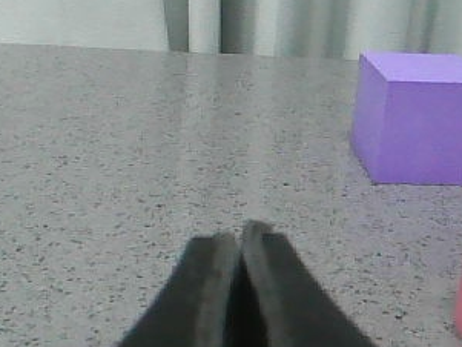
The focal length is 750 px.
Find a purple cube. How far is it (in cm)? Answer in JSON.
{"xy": [424, 105], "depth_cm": 40.0}
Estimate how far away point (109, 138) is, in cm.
45.4
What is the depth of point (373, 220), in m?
0.370
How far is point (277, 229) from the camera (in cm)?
35.6
